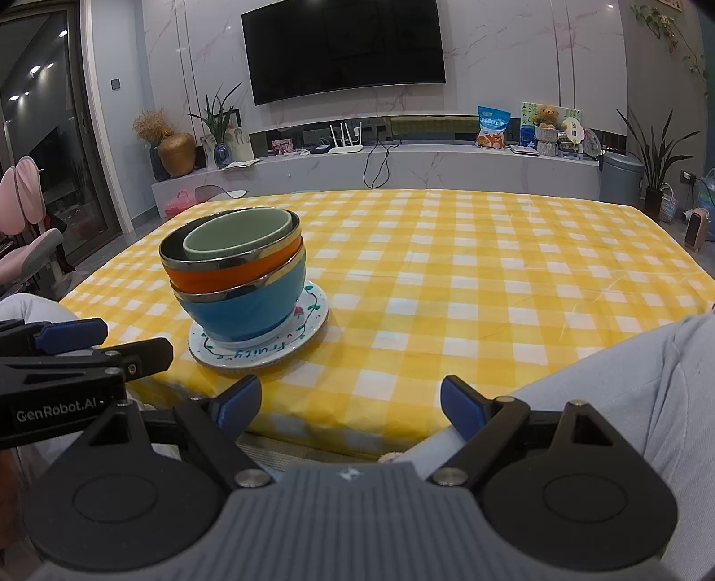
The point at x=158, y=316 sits 367 mm from the camera.
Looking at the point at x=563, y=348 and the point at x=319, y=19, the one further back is the point at x=319, y=19.
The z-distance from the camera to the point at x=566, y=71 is 1305 mm.
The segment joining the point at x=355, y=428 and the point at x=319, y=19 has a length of 2060 mm.
